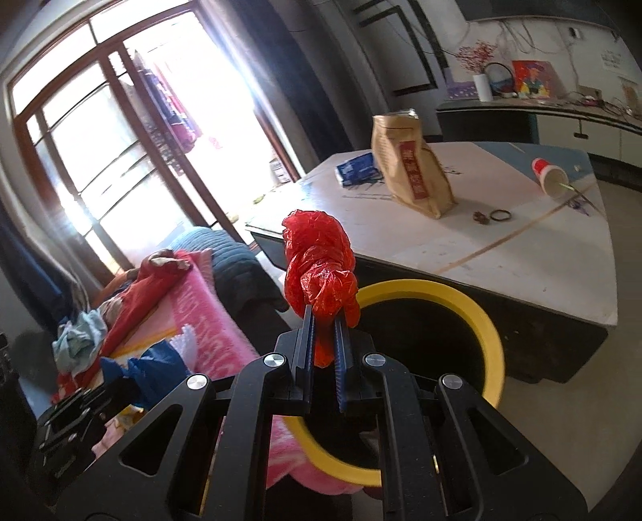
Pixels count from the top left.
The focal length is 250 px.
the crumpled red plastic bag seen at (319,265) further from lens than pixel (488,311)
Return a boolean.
False
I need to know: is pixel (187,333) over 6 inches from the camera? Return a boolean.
True
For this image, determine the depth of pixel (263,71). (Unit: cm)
133
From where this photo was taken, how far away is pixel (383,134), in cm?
51
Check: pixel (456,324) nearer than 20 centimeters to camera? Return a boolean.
False
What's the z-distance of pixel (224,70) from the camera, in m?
1.47
